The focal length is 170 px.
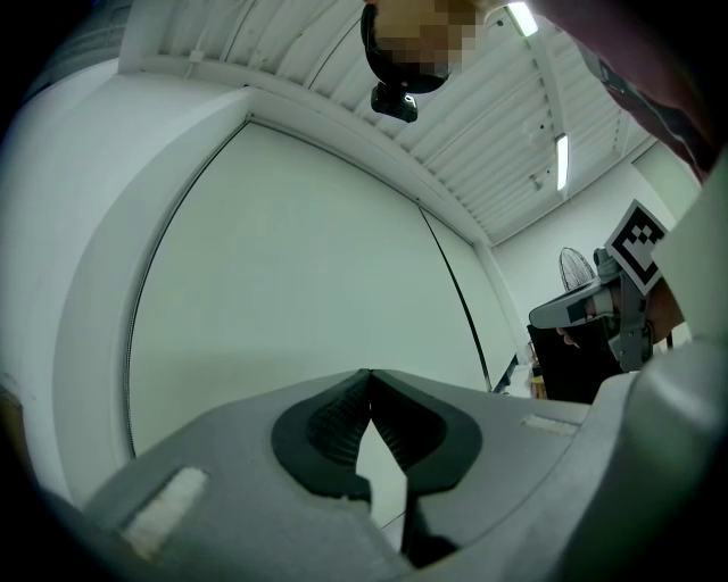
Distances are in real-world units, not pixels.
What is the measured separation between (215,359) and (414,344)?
0.713 metres

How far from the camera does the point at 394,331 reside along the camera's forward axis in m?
0.694

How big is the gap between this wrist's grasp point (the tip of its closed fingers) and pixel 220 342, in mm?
428

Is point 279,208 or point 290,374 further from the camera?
point 279,208

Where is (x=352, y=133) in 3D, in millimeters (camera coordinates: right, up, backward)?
(-119, 1226, -1081)

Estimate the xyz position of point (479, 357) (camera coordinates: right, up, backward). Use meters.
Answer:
(0.843, -0.520, -1.109)

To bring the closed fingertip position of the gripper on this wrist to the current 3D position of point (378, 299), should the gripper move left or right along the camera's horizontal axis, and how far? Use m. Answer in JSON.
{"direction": "right", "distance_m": 0.039}

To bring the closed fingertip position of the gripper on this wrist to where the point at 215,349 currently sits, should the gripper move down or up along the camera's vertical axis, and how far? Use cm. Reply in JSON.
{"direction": "down", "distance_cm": 9.1}

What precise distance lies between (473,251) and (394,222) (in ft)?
7.659

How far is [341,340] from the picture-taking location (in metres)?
0.536

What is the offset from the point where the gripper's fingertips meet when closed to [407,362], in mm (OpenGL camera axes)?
(158, -249, -553)

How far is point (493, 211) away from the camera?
259.6cm

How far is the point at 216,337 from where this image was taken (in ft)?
1.076

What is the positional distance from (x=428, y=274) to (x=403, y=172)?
110.7 centimetres

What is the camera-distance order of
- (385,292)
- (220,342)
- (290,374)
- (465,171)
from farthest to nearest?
(465,171), (385,292), (290,374), (220,342)

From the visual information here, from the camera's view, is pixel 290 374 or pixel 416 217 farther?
pixel 416 217

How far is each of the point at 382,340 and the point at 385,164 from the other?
5.048 ft

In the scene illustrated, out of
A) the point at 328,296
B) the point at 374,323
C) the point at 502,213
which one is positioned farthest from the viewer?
the point at 502,213

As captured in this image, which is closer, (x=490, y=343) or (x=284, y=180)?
(x=284, y=180)

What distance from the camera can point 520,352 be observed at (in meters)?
2.000

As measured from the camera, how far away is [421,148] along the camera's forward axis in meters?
1.515

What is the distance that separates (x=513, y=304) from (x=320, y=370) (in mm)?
3048

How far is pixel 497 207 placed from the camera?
2.483m

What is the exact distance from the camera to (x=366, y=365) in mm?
547

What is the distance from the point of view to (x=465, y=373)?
0.906 meters

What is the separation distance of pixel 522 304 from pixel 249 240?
415.7 cm

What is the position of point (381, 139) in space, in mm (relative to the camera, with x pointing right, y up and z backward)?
(132, 1374, -1282)
